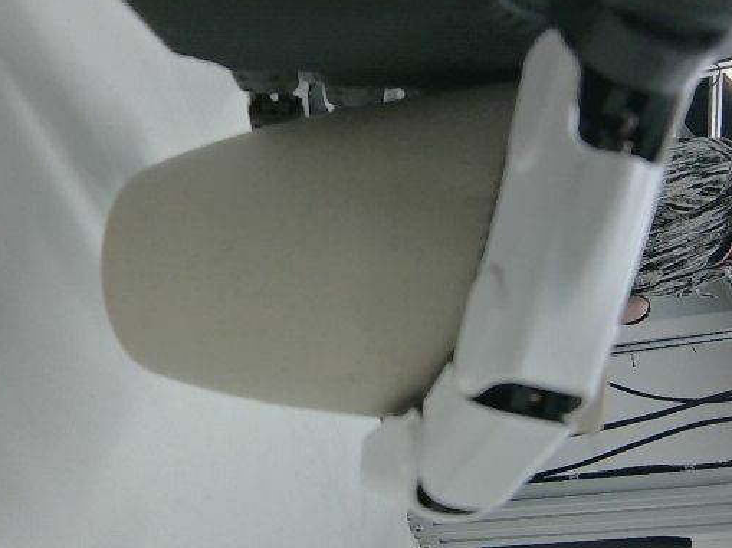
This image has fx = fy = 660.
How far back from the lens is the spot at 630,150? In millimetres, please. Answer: 75 millimetres
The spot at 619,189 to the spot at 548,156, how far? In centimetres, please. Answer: 0.9 centimetres
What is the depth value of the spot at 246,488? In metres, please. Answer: 0.323 metres
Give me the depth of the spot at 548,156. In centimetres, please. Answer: 7.9 centimetres
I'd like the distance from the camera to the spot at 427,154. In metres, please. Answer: 0.108 metres
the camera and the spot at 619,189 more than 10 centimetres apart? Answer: no
